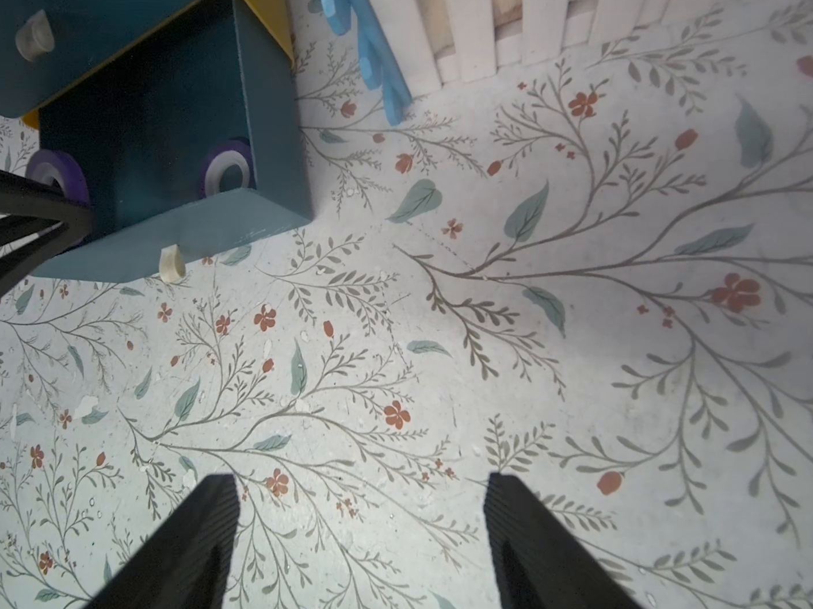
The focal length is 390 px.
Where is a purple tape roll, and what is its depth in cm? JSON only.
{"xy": [51, 167], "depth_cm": 23.5}
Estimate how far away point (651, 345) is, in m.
0.177
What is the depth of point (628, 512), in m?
0.172
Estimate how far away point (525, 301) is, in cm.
20.0
